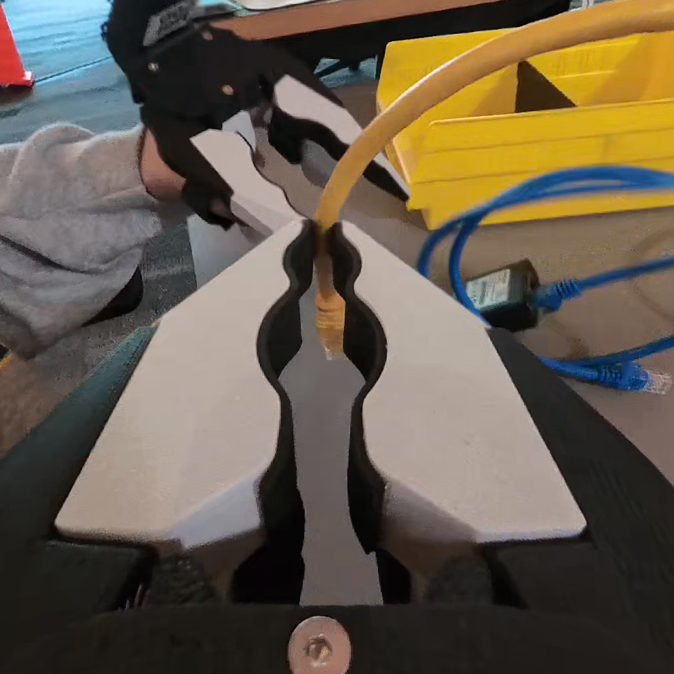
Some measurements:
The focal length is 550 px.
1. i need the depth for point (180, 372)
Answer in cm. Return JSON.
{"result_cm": 8.8}
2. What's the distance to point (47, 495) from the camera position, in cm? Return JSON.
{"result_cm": 7.0}
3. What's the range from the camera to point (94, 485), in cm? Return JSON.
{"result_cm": 7.2}
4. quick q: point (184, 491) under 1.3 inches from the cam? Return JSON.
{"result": false}
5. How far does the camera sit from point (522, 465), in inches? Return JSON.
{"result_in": 2.9}
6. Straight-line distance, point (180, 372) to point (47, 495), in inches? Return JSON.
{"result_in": 1.0}
